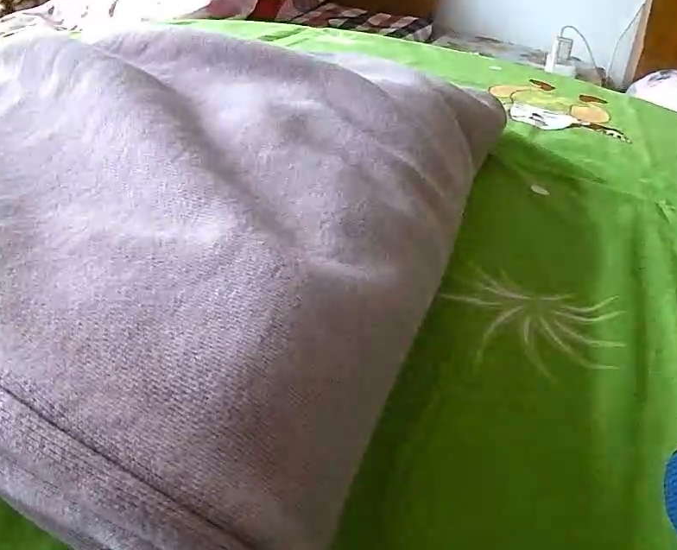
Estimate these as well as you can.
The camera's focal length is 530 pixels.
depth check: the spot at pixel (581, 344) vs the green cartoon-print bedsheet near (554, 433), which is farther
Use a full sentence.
Between the green cartoon-print bedsheet near (554, 433) and the spot at pixel (581, 344), the one that lies farther from the camera is the spot at pixel (581, 344).
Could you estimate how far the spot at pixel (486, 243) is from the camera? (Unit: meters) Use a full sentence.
The estimated depth of the spot at pixel (486, 243) from the camera is 0.218 metres.
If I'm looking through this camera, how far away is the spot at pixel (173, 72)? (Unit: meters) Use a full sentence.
The z-distance from the camera to the spot at pixel (173, 72) is 0.224 metres.
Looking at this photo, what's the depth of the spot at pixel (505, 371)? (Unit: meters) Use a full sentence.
The estimated depth of the spot at pixel (505, 371) from the camera is 0.160 metres.
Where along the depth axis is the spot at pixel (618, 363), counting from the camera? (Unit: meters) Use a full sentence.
The spot at pixel (618, 363) lies at roughly 0.163 metres from the camera.
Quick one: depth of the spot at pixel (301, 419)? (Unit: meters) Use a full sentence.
The spot at pixel (301, 419) lies at roughly 0.098 metres from the camera.
